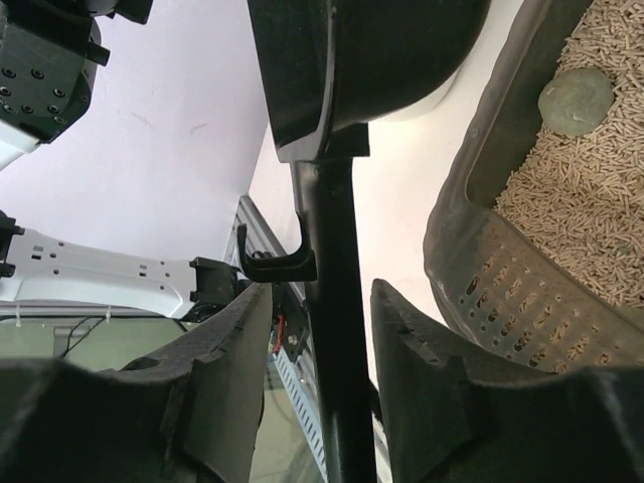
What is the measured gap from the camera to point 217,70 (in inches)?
27.46

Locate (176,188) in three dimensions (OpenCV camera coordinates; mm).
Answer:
(-294, -104, 775)

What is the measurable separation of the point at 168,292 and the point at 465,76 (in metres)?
0.393

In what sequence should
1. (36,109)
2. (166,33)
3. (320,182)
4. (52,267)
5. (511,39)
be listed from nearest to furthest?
1. (320,182)
2. (511,39)
3. (36,109)
4. (52,267)
5. (166,33)

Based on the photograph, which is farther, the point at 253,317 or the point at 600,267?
the point at 600,267

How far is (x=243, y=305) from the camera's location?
0.395 ft

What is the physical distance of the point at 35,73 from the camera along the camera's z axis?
0.723 feet

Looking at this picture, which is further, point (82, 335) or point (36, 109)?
point (82, 335)

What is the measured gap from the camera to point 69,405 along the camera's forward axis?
0.125ft

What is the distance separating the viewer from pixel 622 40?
20.3cm

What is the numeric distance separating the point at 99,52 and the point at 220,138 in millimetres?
524

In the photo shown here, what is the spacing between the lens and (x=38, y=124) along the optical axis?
246mm

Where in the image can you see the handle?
(327, 302)

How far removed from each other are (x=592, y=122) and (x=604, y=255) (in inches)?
2.89

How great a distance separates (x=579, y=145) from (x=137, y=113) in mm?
682

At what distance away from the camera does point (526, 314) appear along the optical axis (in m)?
0.195

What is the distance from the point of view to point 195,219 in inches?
32.46

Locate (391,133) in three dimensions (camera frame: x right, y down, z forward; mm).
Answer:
(70, -113, 411)
